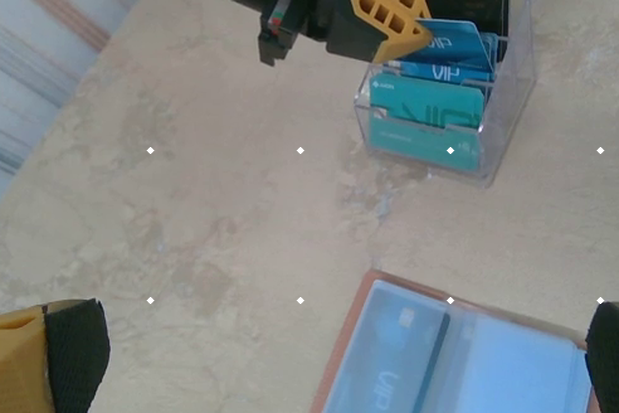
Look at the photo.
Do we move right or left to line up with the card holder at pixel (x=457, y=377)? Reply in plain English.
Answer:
The lateral correction needed for the card holder at pixel (x=457, y=377) is to the right.
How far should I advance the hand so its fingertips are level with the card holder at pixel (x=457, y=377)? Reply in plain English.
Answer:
Only counting the approach direction, the card holder at pixel (x=457, y=377) is forward of the fingertip plane by 12.3 cm.
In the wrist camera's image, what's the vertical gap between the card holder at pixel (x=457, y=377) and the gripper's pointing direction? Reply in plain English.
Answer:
In end-effector coordinates, the vertical delta from the gripper's pointing axis to the card holder at pixel (x=457, y=377) is 17.0 cm down.
